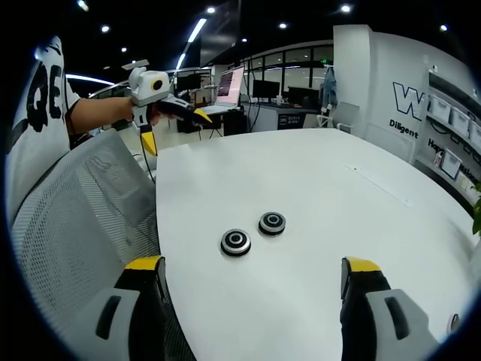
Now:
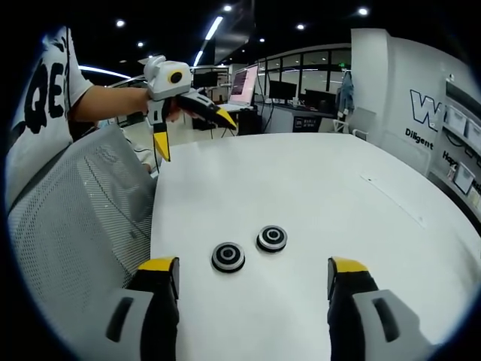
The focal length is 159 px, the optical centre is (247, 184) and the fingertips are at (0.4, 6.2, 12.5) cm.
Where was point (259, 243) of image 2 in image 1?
[261, 227]
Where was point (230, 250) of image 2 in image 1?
[237, 236]
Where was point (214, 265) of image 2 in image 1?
[223, 250]
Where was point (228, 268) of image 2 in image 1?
[237, 251]
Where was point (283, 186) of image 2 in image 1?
[276, 179]
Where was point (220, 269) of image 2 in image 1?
[229, 253]
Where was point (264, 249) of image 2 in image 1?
[266, 232]
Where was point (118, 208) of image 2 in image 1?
[120, 211]
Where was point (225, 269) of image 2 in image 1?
[234, 252]
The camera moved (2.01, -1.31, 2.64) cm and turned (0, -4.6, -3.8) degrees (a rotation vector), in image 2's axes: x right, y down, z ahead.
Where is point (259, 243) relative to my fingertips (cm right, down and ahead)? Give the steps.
In image 1: (261, 227)
Lens distortion: too large to triangulate
Depth ≈ 21.6 cm
Right of the camera ≈ 1.8 cm
Down from the camera ≈ 8.4 cm
From the fingertips = (right, down, depth) - fingertips = (1.8, 8.4, 21.6) - (0.4, 6.2, 12.5) = (1.4, 2.2, 9.1) cm
Is that point where the fingertips would close? no
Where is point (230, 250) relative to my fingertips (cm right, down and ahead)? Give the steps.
In image 1: (237, 236)
Lens distortion: too large to triangulate
Depth ≈ 19.5 cm
Right of the camera ≈ -2.2 cm
Down from the camera ≈ 8.7 cm
From the fingertips = (right, down, depth) - fingertips = (-2.2, 8.7, 19.5) - (0.4, 6.2, 12.5) = (-2.6, 2.5, 7.0) cm
Is that point where the fingertips would close? no
